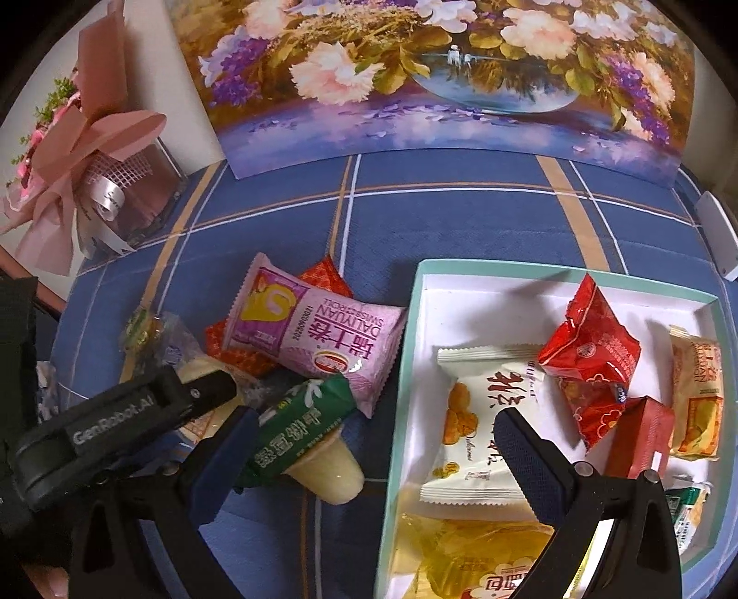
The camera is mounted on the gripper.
How far into the scene is the white packet at x=485, y=415, counting from the camera (m)?

0.130

How far into the scene is the point at x=481, y=399, counting from the camera (m)?

0.132

How far into the scene is the point at x=185, y=309, counting from the camera (m)?

0.224

How far into the scene is the point at x=413, y=561, counting from the camera (m)?

0.119

How far into the scene is the point at x=404, y=226, counting from the camera (m)?

0.213

How far into the scene is the point at x=227, y=236, counting from the camera (m)?

0.252

whats closer to the camera the point at x=296, y=120 or the point at x=557, y=288

point at x=557, y=288

